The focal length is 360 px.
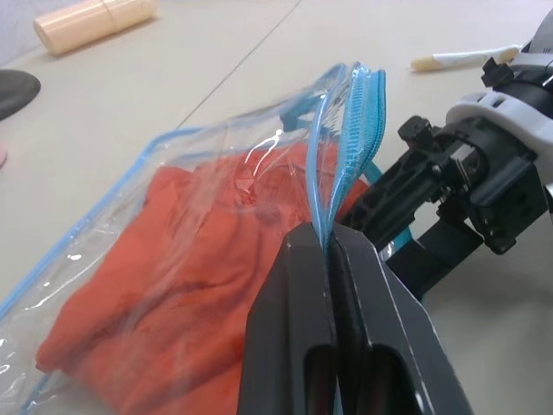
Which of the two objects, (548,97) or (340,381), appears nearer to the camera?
(340,381)

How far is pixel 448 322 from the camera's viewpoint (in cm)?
17.9

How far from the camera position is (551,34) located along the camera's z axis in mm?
158

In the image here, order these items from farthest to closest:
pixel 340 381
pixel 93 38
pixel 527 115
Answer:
pixel 93 38 > pixel 527 115 > pixel 340 381

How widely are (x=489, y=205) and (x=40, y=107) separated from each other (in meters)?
0.532

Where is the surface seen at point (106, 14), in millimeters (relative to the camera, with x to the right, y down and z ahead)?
(-267, -305, 560)

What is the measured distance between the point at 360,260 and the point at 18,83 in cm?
57.7

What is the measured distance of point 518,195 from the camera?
0.143 m

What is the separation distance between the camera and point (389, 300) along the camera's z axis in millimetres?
63

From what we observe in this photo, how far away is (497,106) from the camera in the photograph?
0.489 ft

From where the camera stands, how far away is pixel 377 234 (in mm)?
146

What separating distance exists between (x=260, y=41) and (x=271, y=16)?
108 mm

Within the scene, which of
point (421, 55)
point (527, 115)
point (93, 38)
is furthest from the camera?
point (93, 38)

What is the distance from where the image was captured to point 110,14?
0.562 meters

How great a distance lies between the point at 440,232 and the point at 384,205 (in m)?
0.044

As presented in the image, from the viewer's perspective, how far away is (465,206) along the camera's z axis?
0.149m

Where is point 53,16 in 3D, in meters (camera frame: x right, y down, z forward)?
(-0.337, -0.289, 0.538)

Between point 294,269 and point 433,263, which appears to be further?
point 433,263

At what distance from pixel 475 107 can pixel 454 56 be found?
0.244 m

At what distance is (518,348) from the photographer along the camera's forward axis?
16.8 cm

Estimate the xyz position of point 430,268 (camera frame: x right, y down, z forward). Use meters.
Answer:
(0.071, 0.028, 0.164)

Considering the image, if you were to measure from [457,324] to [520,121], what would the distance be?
0.101 metres
